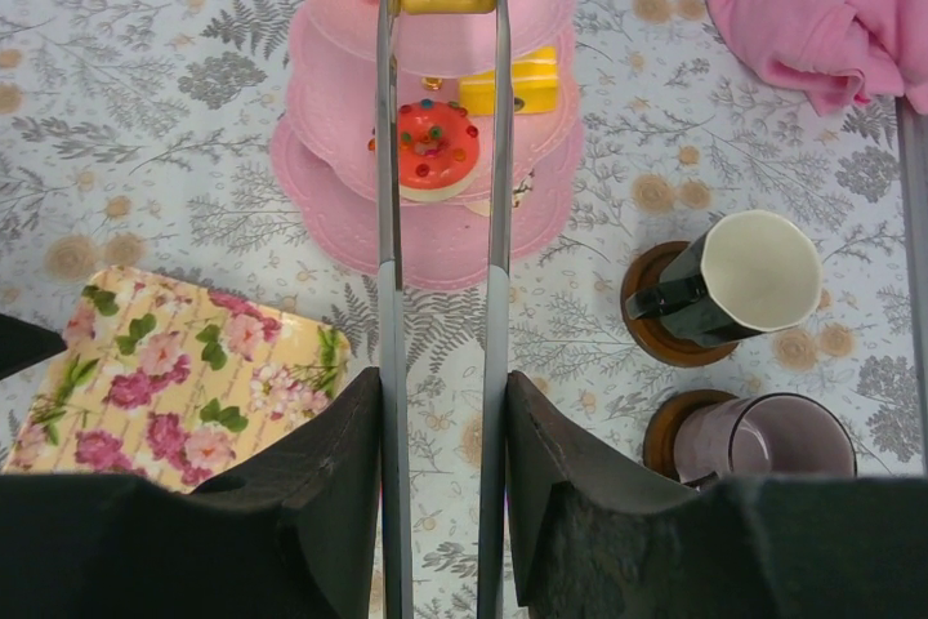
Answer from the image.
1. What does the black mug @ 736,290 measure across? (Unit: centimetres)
7.3 centimetres.
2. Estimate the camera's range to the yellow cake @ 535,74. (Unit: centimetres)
35.4 centimetres.
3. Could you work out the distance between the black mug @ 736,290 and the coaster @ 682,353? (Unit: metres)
0.109 metres.
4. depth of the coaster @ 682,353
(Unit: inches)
18.0 inches.
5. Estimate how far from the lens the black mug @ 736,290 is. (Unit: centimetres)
35.9 centimetres.
